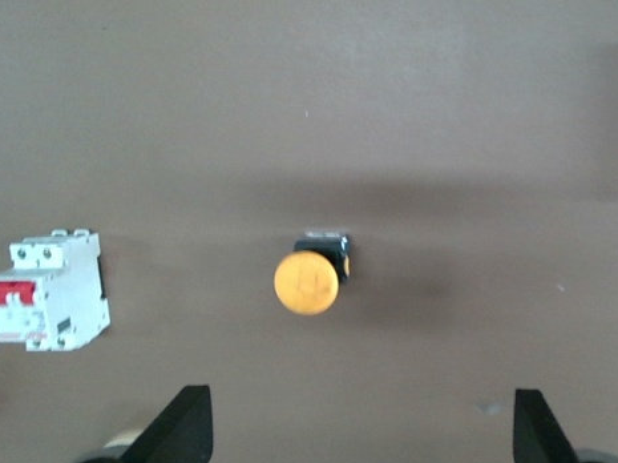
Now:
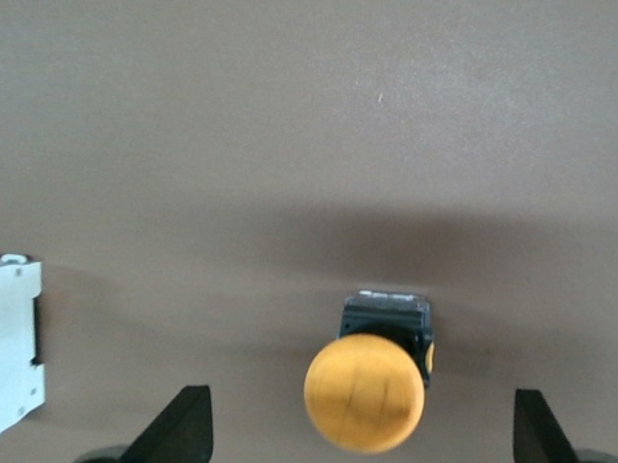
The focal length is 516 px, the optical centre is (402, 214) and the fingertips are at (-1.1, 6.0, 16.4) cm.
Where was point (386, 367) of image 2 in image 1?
[316, 267]
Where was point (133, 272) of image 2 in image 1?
[161, 234]
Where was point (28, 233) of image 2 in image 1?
[87, 213]
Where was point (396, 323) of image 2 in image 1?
[325, 248]
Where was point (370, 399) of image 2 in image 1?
[308, 284]
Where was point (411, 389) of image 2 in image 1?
[329, 277]
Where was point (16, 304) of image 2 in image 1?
[88, 261]
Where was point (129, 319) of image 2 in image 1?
[161, 265]
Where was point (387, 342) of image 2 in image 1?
[316, 254]
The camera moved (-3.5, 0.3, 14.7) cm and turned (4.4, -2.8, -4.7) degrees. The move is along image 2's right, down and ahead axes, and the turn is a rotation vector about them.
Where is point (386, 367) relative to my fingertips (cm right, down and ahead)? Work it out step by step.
Match in image 1: (316, 267)
Lens distortion: small
Corrected for the turn = (316, 267) rotated by (-4.4, 2.8, 4.7) degrees = (335, 301)
Parallax in y = 301 − 367 = -66 px
Pixels from centre = 301 − 214 = 87 px
Depth = (focal length × move down − pixels from centre × move ahead) / parallax = (516 × 0.3 − 87 × 14.7) / (-66) = (154.8 − 1278.9) / (-66) = -1124.1 / (-66) = 17.0 cm
Right of the camera = (x − centre x) × depth / focal length = (386 − 402) × 17.0 / 516 = -0.5 cm
Down from the camera = (y − centre y) × depth / focal length = (367 − 214) × 17.0 / 516 = 5.0 cm
From the fingertips = (right, down, depth) − fingertips = (-0.5, 5.0, 17.0) − (-1.1, 6.0, 16.4) = (0.6, -1.0, 0.6) cm
If I closed now, would that point be between the fingertips? maybe
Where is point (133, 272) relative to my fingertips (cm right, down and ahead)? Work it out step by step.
Match in image 1: (161, 234)
Lens distortion: small
Corrected for the turn = (161, 234) rotated by (-4.4, 2.8, 4.7) degrees = (188, 254)
Parallax in x = 188 − 133 = 55 px
Pixels from centre = 188 − 402 = -214 px
Depth = (focal length × move right − pixels from centre × move ahead) / parallax = (516 × (-3.5) − (-214) × 14.7) / 55 = (-1806 − (-3145.8)) / 55 = 1339.8 / 55 = 24.4 cm
Right of the camera = (x − centre x) × depth / focal length = (133 − 402) × 24.4 / 516 = -12.7 cm
Down from the camera = (y − centre y) × depth / focal length = (272 − 214) × 24.4 / 516 = 2.7 cm
From the fingertips = (right, down, depth) − fingertips = (-12.7, 2.7, 24.4) − (-1.1, 6.0, 16.4) = (-11.6, -3.3, 8.0) cm
If I closed now, would that point be between the fingertips? no
